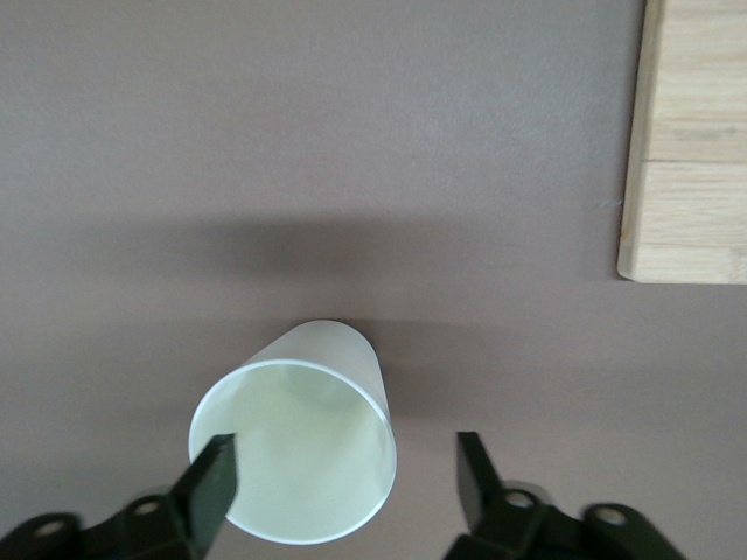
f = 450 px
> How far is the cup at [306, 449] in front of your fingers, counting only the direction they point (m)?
about 0.042 m
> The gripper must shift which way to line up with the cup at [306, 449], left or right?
left
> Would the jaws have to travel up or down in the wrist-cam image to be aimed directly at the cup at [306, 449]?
down
